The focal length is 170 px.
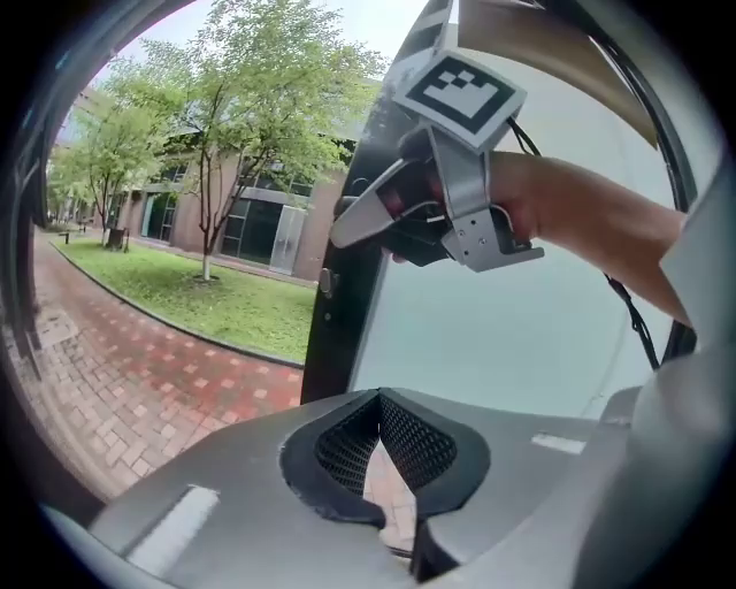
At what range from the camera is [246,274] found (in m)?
4.415

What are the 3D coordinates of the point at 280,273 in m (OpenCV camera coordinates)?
(-3.334, -0.847, 6.036)

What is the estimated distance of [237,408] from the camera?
89.2 centimetres

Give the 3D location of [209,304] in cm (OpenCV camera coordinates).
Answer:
(-240.5, 12.8, 207.0)

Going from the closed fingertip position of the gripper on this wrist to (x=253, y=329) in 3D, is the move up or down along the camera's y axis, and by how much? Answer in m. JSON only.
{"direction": "down", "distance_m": 0.371}

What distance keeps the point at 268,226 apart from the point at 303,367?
6.297 meters

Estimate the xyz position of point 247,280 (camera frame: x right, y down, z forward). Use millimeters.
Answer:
(-3085, -400, 3874)

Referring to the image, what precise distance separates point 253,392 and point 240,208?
7356mm

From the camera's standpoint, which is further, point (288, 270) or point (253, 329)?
point (288, 270)

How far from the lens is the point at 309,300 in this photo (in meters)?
3.754

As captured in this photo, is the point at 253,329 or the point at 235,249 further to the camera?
the point at 235,249

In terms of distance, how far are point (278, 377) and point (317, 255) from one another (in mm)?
5433

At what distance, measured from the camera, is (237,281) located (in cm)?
351.6

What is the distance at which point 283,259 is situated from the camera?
20.133 feet

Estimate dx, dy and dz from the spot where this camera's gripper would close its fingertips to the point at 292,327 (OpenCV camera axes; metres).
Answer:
(-1.092, 0.395, 2.208)

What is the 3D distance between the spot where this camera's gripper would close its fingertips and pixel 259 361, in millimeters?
1813

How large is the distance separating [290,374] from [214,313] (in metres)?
1.533

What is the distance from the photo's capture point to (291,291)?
13.295ft

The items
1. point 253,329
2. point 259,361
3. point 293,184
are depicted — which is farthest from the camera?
point 293,184

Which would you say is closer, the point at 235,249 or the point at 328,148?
the point at 328,148

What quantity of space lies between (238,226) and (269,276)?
9.993 ft

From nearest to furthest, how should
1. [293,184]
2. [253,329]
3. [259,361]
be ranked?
[259,361] < [253,329] < [293,184]

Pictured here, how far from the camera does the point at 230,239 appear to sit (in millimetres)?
5675

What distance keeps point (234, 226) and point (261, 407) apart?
7.429 meters

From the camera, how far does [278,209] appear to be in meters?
5.717

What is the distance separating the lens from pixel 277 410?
102.3 centimetres
